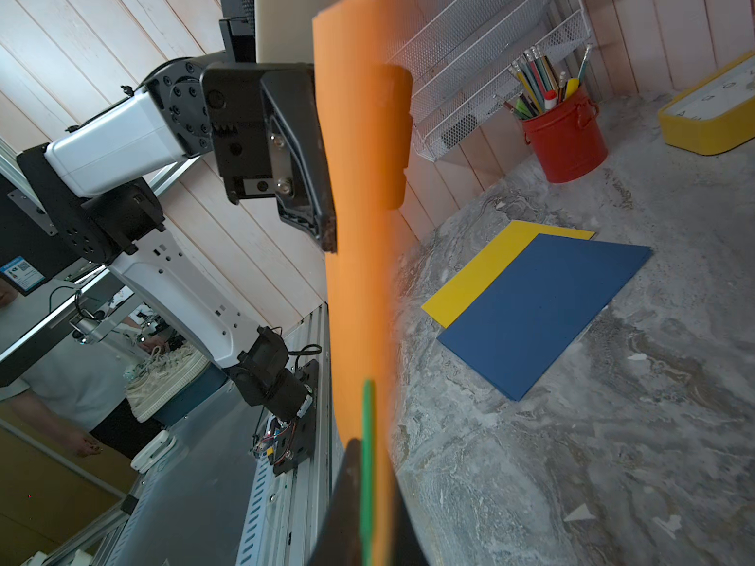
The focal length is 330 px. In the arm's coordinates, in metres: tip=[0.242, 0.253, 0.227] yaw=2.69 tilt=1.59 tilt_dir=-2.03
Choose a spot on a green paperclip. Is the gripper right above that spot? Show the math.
Green paperclip: pixel (367, 437)
Where the gripper would land: below the picture
Error right in the picture ≈ 0.009 m
Error up in the picture ≈ -0.008 m (measured in the arm's xy plane; from this camera angle, the point appears above the landing spot)
Picture right, in the arm's axes = (cos(yaw), sin(yaw)) = (cos(2.69), sin(2.69)) = (-0.900, 0.436)
Picture up, in the arm's axes = (-sin(yaw), cos(yaw)) = (-0.436, -0.900)
Move = error right × picture right + error up × picture up = 0.009 × (-0.900, 0.436) + (-0.008) × (-0.436, -0.900) = (-0.005, 0.011) m
Goal = tip + move = (0.242, 0.253) + (-0.005, 0.011) = (0.237, 0.264) m
Distance to move = √((-0.005)² + 0.011²) = 0.012 m
Lined up (within 0.02 m)? 0.012 < 0.02, so yes
